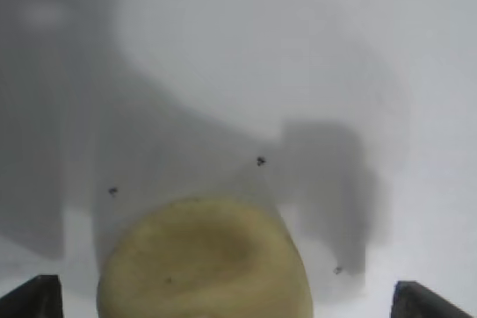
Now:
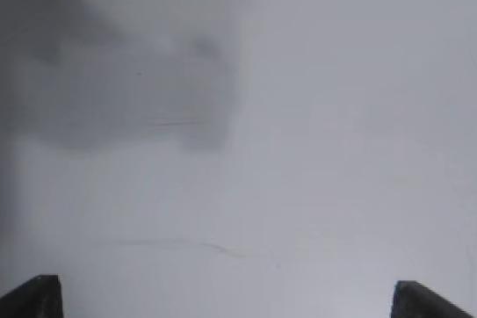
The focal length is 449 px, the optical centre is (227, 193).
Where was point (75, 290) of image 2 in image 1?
out of view
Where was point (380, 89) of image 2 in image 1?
out of view
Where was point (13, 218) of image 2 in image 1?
out of view
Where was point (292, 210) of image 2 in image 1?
out of view
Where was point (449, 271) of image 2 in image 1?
out of view
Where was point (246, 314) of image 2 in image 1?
[269, 52]
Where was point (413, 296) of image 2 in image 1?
on the gripper
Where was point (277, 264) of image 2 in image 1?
out of view
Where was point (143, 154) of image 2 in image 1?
out of view
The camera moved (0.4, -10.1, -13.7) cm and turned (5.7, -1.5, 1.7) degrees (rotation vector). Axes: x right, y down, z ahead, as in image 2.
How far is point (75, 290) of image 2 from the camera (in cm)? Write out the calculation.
In image 1: out of view, so can't triangulate
Estimated depth ≈ 27.5 cm
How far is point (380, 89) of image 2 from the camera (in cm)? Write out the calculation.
In image 1: out of view, so can't triangulate
Estimated depth ≈ 26.3 cm
